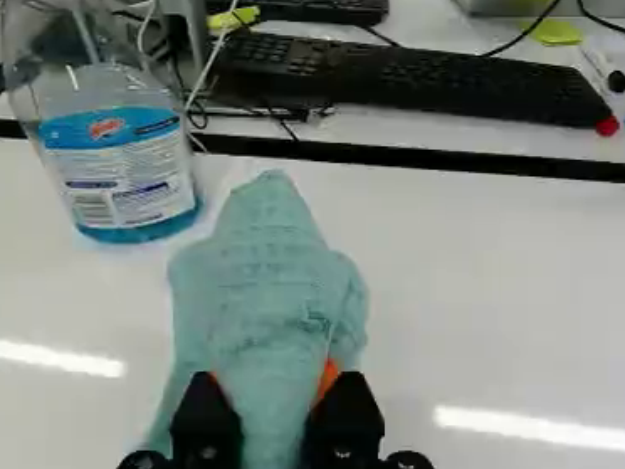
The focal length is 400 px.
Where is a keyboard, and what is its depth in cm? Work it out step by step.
Location: (278, 68)
Edges: (217, 63), (605, 103)
Apparent size = sqrt((605 - 217)^2 + (103 - 63)^2) = 390 px
Actual size: about 42.9 cm
Distance = focal length * actual size / apparent size = 400 * 42.9 / 390 = 44.0 cm
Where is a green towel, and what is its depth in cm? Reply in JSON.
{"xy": [269, 303], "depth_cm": 15.3}
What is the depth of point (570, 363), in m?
0.283
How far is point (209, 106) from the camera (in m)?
0.453
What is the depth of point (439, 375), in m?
0.279
